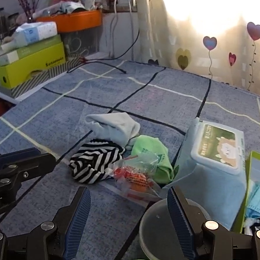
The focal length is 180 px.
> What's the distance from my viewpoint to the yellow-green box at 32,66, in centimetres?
Depth: 53.2 centimetres.
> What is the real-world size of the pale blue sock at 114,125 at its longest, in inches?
My estimate is 3.6 inches.
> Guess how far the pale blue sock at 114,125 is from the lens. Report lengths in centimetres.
Close to 27.1 centimetres.
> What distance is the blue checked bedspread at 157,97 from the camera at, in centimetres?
About 42.2 centimetres from the camera.
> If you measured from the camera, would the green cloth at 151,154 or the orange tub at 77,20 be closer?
The green cloth is closest.
